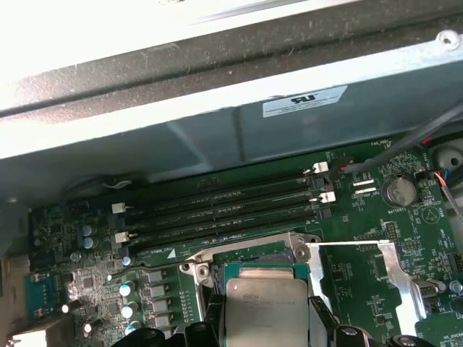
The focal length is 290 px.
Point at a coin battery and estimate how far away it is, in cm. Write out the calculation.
Location: (401, 191)
Endpoints: (400, 178), (400, 206)
Span in pixels = 206 - 178 = 28 px
True span ≈ 2.1 cm
Distance from the camera = focal length · true span / span in pixels = 290 · 2.1 / 28 = 21.8 cm
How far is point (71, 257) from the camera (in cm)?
21.5
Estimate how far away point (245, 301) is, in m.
0.137
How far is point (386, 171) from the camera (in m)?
0.212
